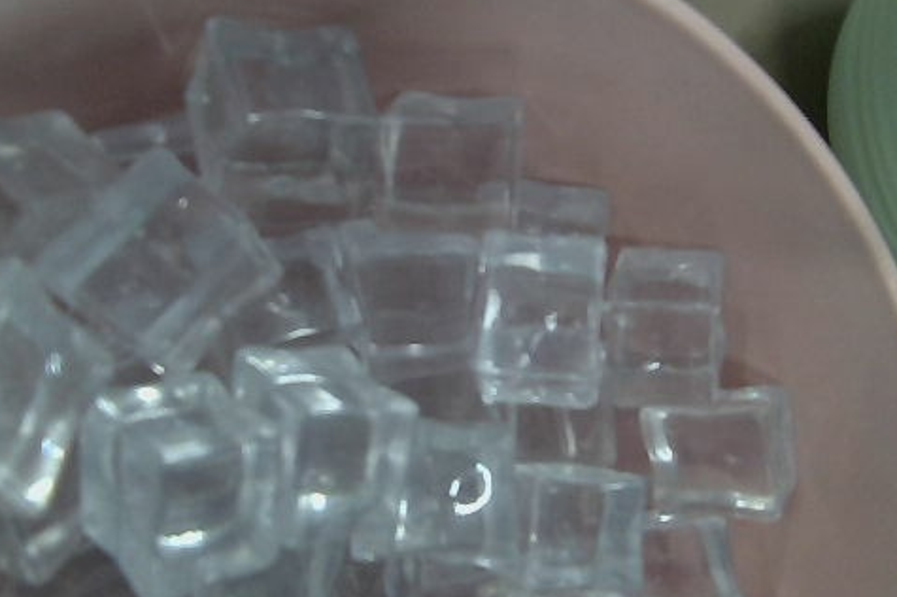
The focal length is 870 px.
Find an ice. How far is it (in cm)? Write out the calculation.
Position in the image: (542, 286)
Opposite edges: (537, 403), (545, 237)
Span in the image = √((545 - 537)² + (403 - 237)²) = 166 px
Real span ≈ 2.8 cm
Distance from the camera = focal length × real span / span in the image = 870 × 2.8 / 166 = 14.7 cm
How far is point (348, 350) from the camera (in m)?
0.14
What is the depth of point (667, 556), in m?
0.16
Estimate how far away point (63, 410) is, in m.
0.12
